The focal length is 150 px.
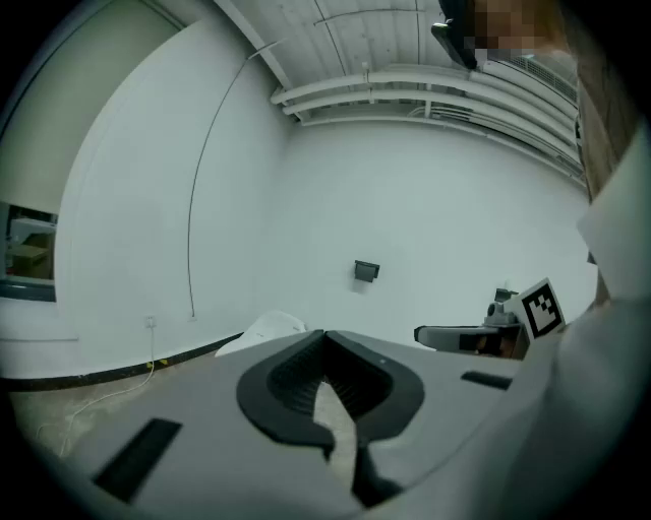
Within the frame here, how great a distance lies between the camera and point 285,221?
147.5 centimetres

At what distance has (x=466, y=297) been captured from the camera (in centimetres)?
86.4

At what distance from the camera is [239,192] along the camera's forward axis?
1.204 m

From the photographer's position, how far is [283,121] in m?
1.423

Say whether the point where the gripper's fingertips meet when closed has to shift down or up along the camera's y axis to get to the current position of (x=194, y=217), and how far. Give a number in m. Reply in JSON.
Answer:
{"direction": "up", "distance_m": 0.339}

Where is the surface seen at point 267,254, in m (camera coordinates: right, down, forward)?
(-0.594, -0.031, 1.509)

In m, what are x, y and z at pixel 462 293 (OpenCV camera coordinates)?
(0.993, 0.259, 0.880)

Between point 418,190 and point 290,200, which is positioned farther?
point 290,200

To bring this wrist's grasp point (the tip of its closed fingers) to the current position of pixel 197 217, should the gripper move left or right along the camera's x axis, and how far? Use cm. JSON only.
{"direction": "left", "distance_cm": 93.4}

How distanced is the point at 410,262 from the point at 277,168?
1.658 meters

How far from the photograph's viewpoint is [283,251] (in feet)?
4.729

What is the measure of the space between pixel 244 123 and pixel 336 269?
1.553m

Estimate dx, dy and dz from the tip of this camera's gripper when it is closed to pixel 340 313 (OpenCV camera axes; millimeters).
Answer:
(112, 396, 1073)

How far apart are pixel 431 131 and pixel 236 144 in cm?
179.8

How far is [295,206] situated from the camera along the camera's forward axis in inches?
57.21

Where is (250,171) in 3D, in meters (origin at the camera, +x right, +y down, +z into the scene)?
(-0.701, -0.815, 1.250)

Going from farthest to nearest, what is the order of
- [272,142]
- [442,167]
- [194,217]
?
[272,142] > [442,167] > [194,217]

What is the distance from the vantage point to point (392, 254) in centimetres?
110.0

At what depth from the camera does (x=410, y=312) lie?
39.44 inches

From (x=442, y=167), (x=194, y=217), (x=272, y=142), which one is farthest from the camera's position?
(x=272, y=142)

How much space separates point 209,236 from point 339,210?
1085mm

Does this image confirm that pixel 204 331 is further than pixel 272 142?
No

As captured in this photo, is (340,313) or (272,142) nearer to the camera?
(340,313)

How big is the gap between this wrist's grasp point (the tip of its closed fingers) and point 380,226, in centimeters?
115.9

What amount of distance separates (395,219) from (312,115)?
1.669m

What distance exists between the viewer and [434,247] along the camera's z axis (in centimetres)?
99.2

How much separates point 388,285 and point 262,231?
4.369ft
